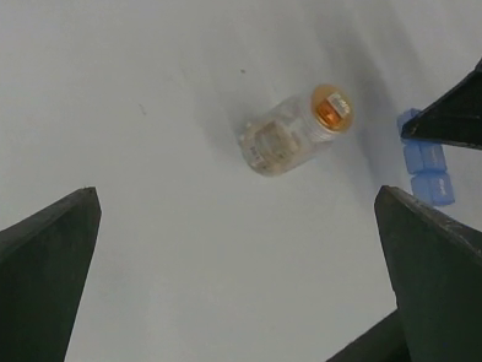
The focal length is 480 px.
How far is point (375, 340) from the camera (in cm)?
40.5
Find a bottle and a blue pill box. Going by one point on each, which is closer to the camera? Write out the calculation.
Bottle: at (303, 125), depth ≈ 34.2 cm
Blue pill box: at (431, 188), depth ≈ 41.2 cm
Depths: 34.2 < 41.2
Answer: bottle
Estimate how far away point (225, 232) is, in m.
0.371
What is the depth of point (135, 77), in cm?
38.2
